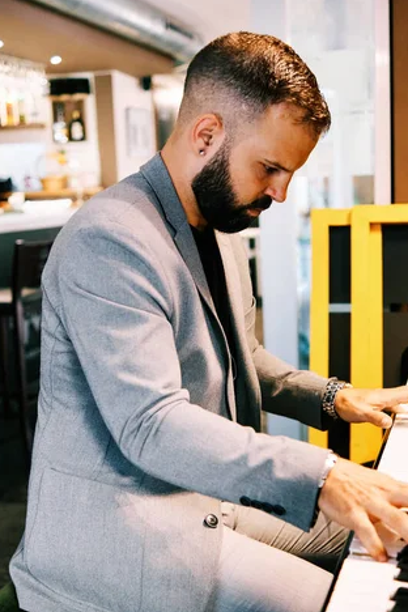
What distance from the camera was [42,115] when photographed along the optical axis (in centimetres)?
1005

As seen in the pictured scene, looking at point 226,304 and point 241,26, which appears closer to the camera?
point 226,304

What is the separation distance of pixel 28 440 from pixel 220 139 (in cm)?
314

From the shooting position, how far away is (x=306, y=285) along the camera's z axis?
317 cm

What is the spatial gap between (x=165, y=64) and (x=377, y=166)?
8682 mm

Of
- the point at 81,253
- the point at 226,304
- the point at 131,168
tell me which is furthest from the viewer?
the point at 131,168

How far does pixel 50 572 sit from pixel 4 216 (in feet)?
15.1

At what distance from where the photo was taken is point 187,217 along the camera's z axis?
1.48 metres

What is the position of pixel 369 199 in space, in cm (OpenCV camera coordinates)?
(67, -43, 287)

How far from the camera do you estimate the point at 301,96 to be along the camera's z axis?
1.32m

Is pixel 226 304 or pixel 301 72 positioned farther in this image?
pixel 226 304

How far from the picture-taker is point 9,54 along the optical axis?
8600mm

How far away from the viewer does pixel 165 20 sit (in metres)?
7.99

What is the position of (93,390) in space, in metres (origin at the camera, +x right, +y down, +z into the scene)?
(-0.19, 0.14, 1.20)

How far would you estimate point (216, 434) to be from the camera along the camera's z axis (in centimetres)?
113

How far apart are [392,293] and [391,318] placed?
0.09 metres

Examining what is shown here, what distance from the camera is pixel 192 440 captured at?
3.71 ft

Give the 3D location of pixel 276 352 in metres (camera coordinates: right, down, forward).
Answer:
(0.32, 0.21, 3.14)

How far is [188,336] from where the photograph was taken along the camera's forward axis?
1364mm

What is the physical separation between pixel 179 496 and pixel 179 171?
64 cm

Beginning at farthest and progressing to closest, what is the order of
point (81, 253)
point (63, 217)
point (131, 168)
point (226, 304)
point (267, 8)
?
point (131, 168) → point (63, 217) → point (267, 8) → point (226, 304) → point (81, 253)

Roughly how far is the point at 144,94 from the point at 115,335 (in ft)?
36.7

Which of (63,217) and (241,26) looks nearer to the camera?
(63,217)
